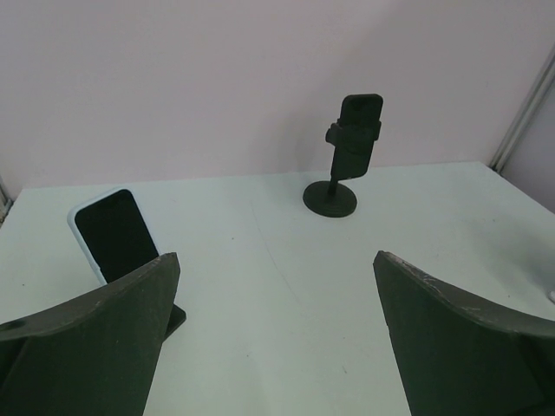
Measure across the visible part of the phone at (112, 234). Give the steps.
Actual size ≈ 7.3 cm
Edge pixels: (82, 250), (143, 219)
Apparent size = √((143 − 82)² + (250 − 219)²) = 68 px
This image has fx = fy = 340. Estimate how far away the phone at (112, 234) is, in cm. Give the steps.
Depth = focal length × actual size / apparent size = 340 × 7.3 / 68 = 36.5 cm
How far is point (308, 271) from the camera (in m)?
0.551
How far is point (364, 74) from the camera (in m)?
0.686
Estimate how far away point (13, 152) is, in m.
0.598
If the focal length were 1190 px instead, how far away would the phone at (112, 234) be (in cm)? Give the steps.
Depth = focal length × actual size / apparent size = 1190 × 7.3 / 68 = 127.8 cm
